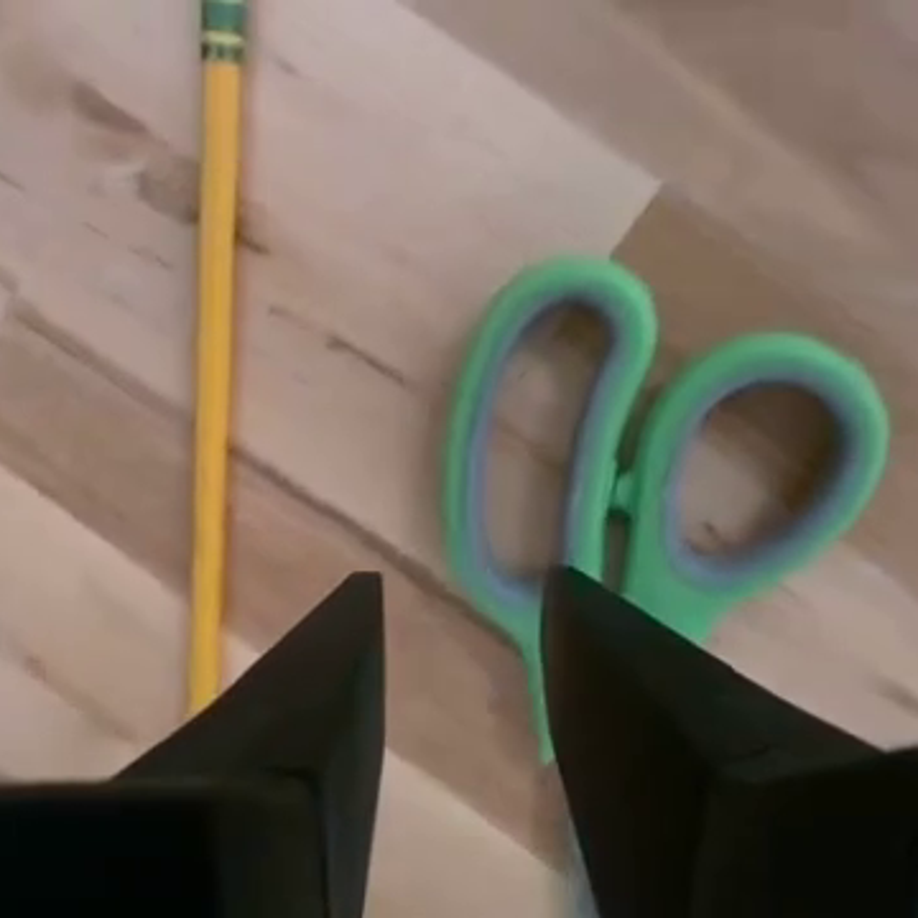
The tool-frame vertical offset from the gripper line to the pencil at [215, 332] comes out to 21 mm up.
To bring the tool in line with the pencil at [215, 332], nudge it left.
The axial distance from the jaws to the pencil at [215, 332] is 70 mm.
